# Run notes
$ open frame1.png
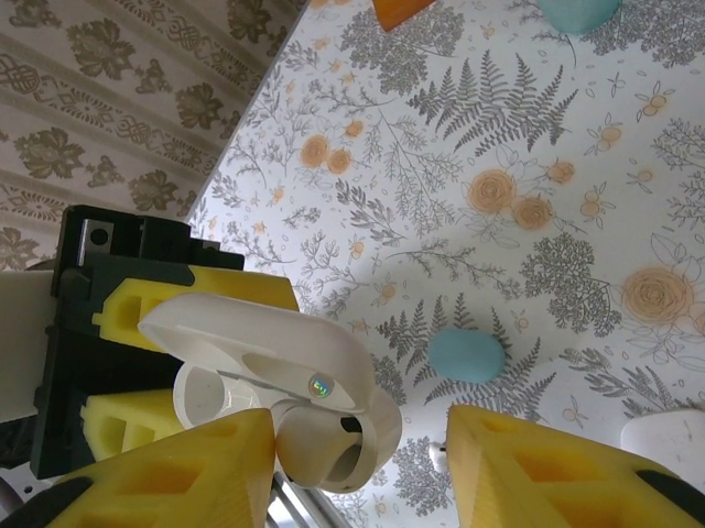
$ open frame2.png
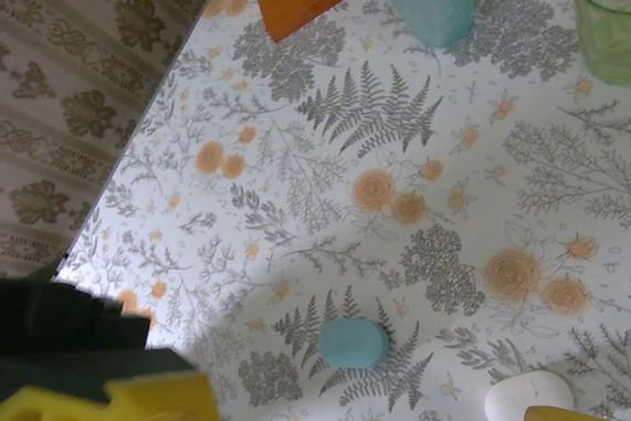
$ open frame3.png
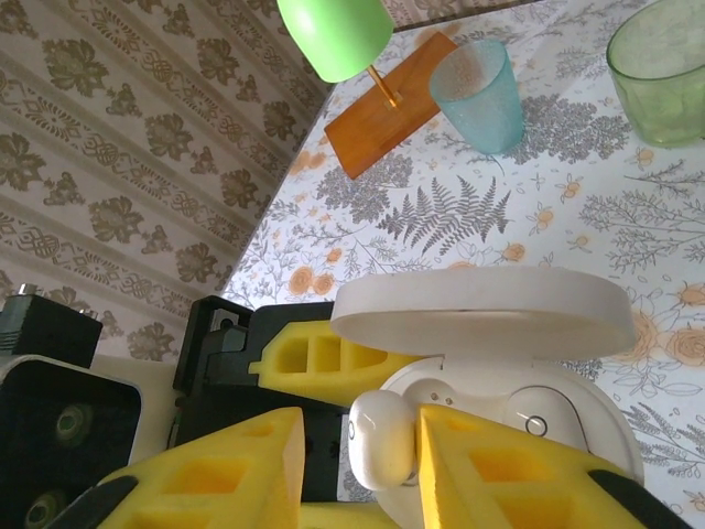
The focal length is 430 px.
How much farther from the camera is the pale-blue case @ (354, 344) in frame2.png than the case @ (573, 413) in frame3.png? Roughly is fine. 11 inches
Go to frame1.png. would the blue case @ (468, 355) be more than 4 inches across no
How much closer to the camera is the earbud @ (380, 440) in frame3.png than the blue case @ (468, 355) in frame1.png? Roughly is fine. 10 inches
